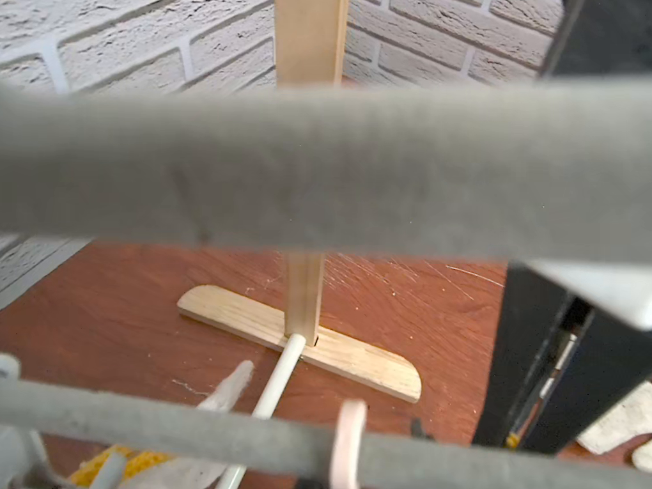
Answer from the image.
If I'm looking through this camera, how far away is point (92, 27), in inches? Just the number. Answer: 15.2
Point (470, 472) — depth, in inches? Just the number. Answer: 2.7
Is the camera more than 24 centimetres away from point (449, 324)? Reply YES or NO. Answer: YES
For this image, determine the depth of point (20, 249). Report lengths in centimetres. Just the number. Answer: 42.3
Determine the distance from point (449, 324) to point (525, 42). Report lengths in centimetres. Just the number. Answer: 38.9
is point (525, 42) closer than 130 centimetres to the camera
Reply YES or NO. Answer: YES
